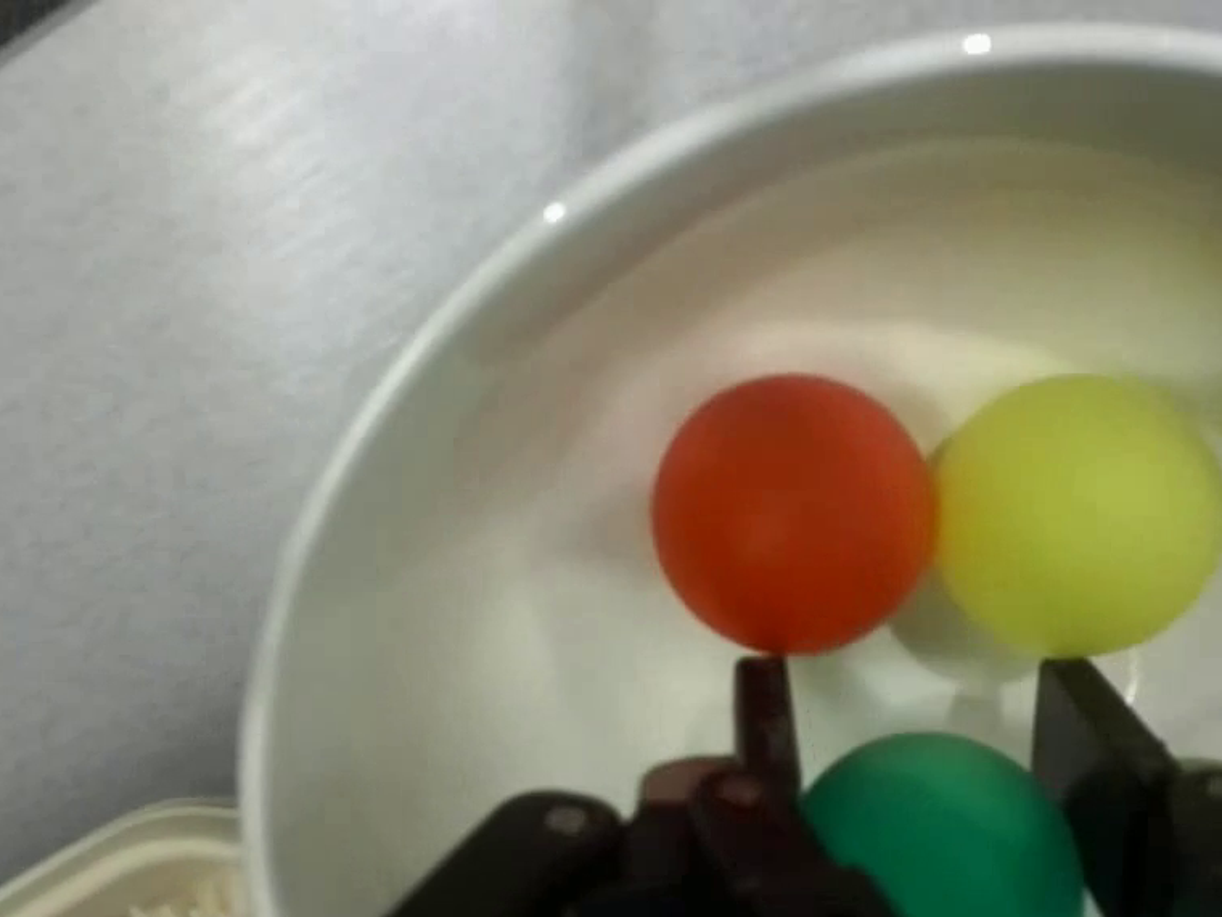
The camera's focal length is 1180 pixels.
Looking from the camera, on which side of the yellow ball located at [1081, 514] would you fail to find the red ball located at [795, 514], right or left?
Right

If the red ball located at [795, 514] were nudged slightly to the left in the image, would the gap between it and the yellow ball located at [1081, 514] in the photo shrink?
No

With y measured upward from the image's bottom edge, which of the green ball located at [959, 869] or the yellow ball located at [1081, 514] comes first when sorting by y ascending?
The green ball

